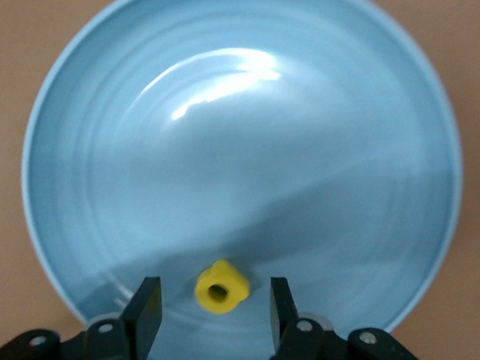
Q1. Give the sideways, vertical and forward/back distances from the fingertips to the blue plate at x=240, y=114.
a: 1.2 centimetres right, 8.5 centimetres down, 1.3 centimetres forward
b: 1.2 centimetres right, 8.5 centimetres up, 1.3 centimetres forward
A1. b

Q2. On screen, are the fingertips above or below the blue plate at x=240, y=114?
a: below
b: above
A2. a

